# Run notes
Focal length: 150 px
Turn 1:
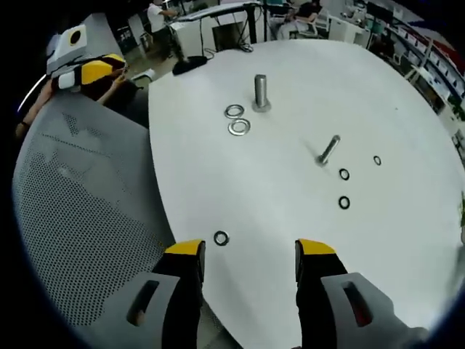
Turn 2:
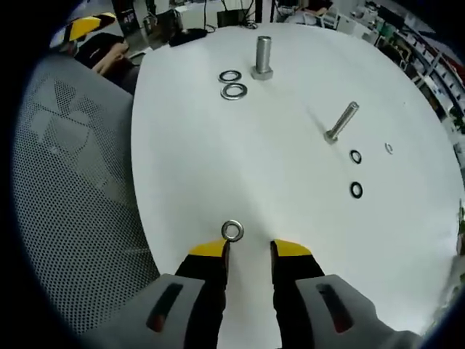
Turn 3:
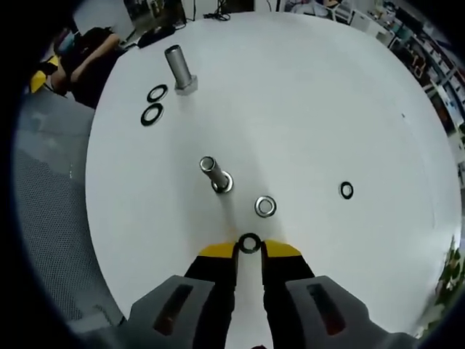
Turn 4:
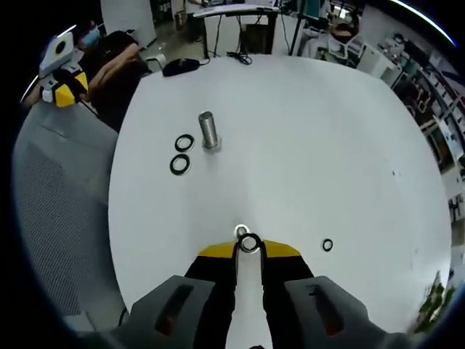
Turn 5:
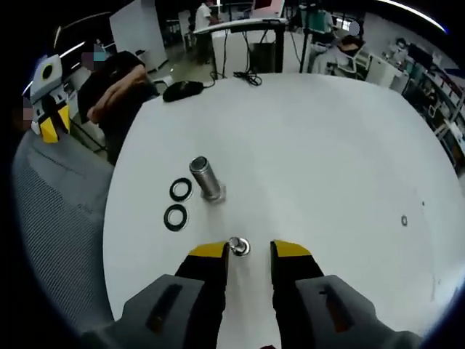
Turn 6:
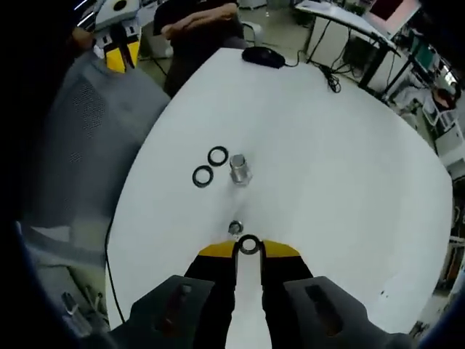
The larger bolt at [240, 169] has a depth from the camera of 17.3 centimetres.
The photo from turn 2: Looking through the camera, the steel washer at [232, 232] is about 12.9 centimetres away.
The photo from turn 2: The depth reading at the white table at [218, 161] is 15.3 centimetres.
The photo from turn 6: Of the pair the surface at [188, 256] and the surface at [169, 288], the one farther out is the surface at [188, 256].
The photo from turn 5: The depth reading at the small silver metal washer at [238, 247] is 15.2 centimetres.
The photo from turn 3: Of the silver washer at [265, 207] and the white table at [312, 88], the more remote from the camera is the white table.
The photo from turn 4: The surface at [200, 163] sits 22.6 centimetres from the camera.
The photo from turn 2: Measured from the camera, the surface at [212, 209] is 13.7 centimetres away.
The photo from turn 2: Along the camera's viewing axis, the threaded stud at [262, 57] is 16.6 centimetres out.
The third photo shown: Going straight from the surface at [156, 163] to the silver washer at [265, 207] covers 12.1 centimetres.
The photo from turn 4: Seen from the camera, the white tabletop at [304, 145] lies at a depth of 24.6 centimetres.
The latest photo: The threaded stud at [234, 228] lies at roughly 20.4 centimetres from the camera.
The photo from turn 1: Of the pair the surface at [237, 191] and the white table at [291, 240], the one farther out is the surface at [237, 191].
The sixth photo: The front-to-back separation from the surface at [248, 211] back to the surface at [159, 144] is 4.1 centimetres.
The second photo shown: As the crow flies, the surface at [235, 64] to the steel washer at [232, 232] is 25.4 centimetres.
